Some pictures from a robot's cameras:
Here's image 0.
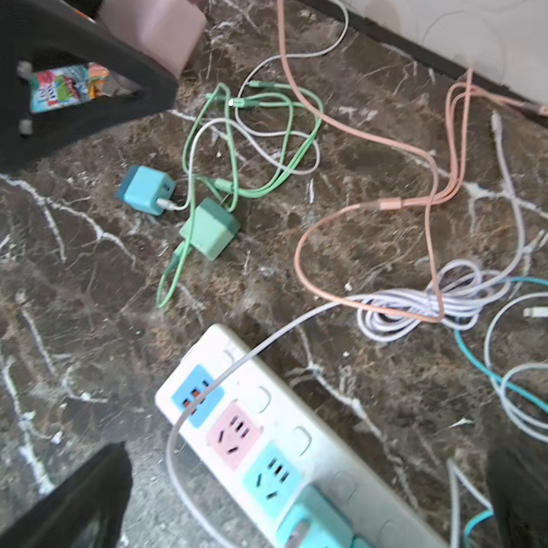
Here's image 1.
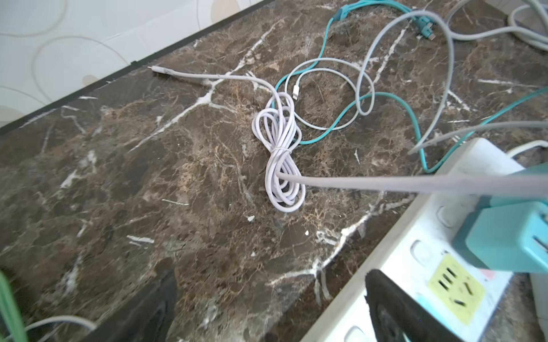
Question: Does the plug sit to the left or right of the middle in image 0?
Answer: Left.

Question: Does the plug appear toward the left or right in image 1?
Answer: Right.

